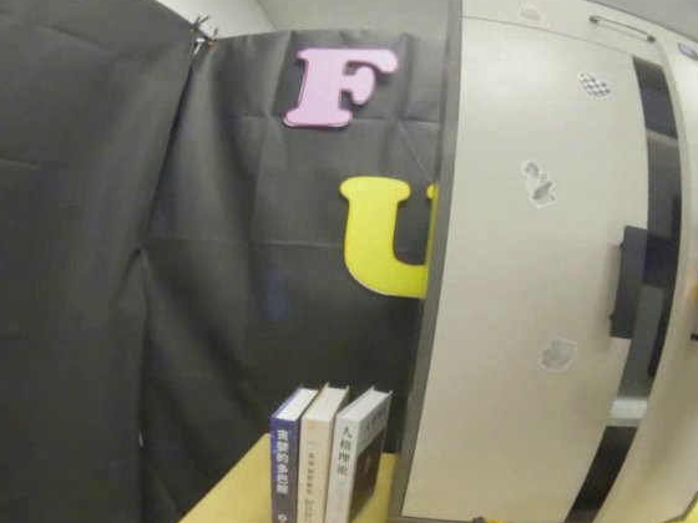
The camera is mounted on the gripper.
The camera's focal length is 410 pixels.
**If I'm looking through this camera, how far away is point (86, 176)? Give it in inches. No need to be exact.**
It's about 13 in away.

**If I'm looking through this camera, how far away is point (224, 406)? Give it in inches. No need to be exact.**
It's about 17 in away.

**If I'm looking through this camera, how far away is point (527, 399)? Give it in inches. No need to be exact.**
It's about 8 in away.

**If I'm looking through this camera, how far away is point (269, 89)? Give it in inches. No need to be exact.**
It's about 18 in away.

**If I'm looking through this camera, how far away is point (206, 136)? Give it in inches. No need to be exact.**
It's about 18 in away.

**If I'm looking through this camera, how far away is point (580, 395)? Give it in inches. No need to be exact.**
It's about 7 in away.

